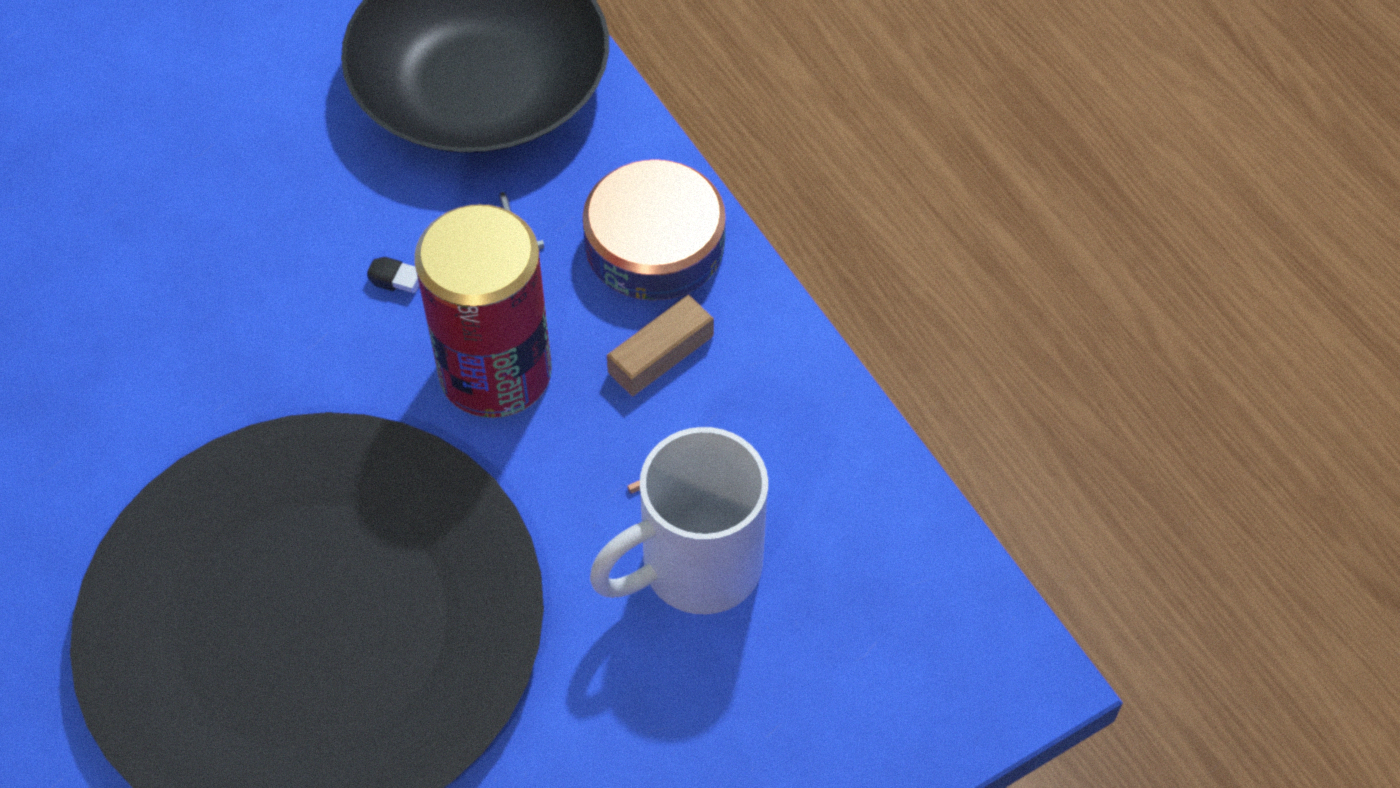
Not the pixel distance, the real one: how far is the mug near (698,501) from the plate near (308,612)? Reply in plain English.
Somewhere around 22.0 centimeters.
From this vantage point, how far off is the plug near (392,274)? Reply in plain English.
Close to 116.4 centimeters.
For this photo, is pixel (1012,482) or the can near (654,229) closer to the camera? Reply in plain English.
The can near (654,229) is closer.
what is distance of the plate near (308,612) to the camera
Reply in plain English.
Close to 105.8 centimeters.
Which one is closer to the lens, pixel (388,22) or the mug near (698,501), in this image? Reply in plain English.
The mug near (698,501), by the look of it.
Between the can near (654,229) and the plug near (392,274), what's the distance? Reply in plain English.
Estimated: 15.8 centimeters.
